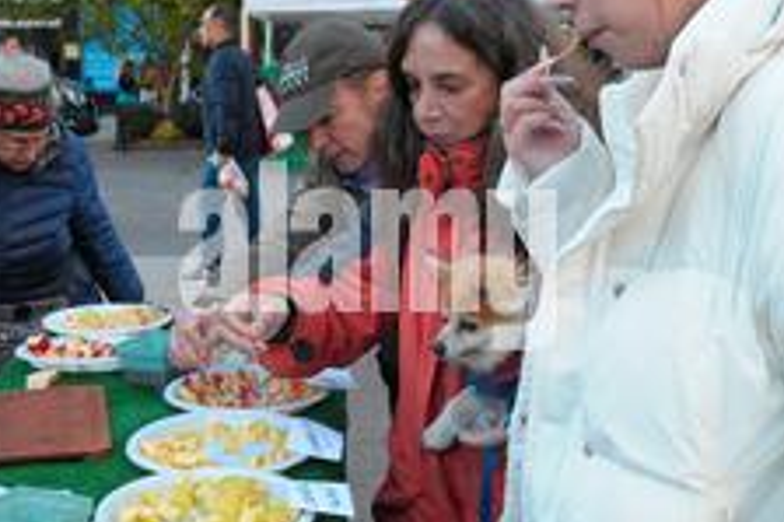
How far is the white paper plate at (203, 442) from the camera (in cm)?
267.2
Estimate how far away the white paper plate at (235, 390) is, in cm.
303.3
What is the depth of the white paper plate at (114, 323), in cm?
374.4
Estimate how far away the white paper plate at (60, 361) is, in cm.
331.4
